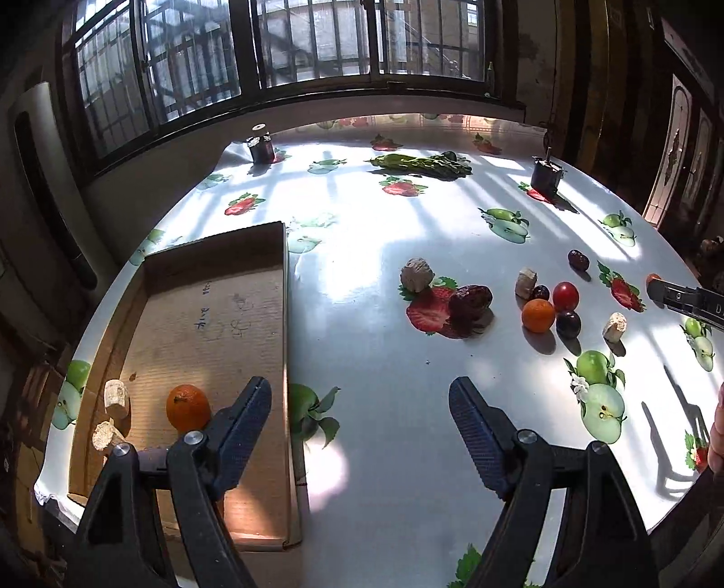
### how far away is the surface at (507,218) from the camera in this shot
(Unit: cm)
34.1 cm

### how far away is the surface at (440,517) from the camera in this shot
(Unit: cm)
12.6 cm

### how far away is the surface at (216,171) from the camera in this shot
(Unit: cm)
54.5 cm

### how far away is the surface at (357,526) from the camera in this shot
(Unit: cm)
12.6 cm

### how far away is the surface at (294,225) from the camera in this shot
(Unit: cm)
34.6 cm

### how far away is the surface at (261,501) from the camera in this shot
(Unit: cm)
13.5 cm

